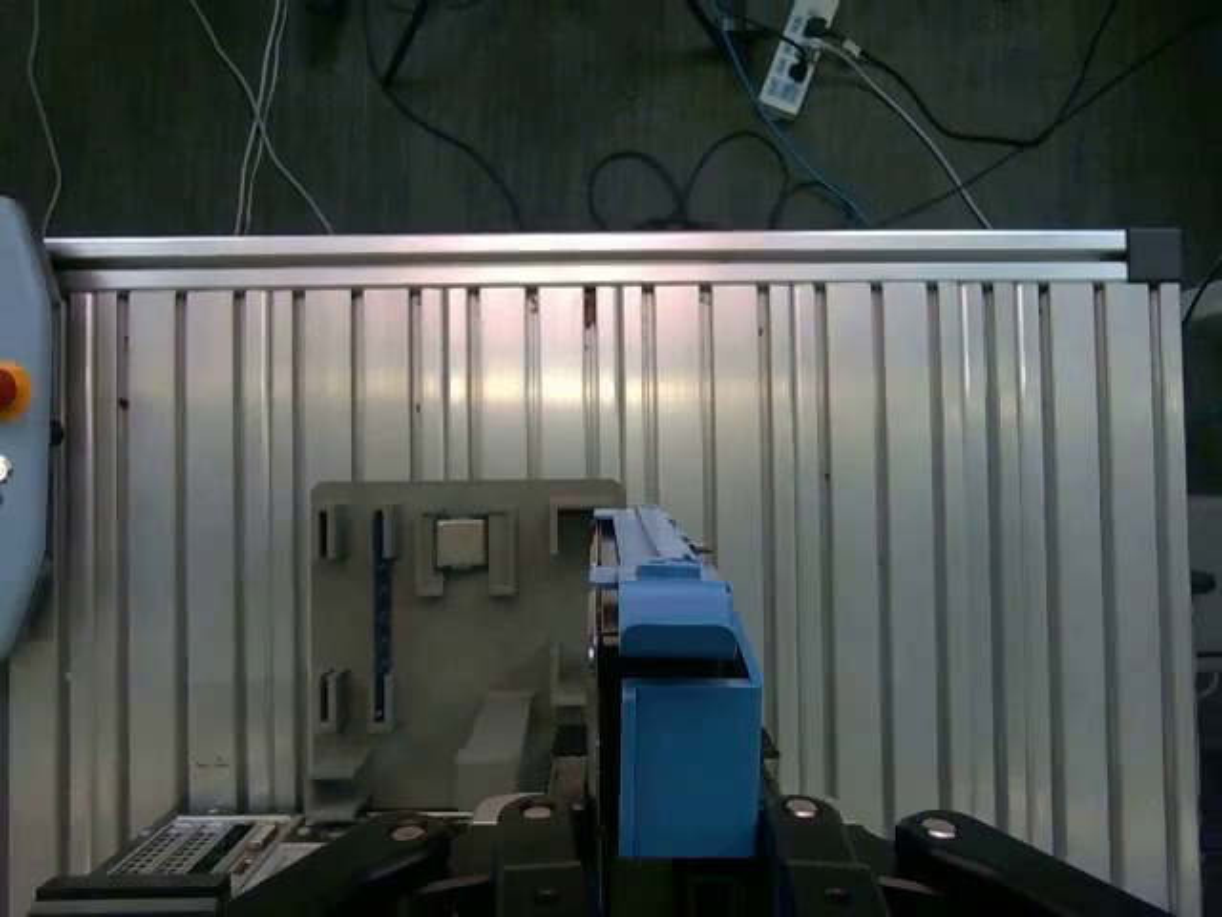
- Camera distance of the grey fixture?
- 50.4 centimetres
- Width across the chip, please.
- 3.2 centimetres
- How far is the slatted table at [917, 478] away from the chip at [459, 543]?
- 31.6 centimetres
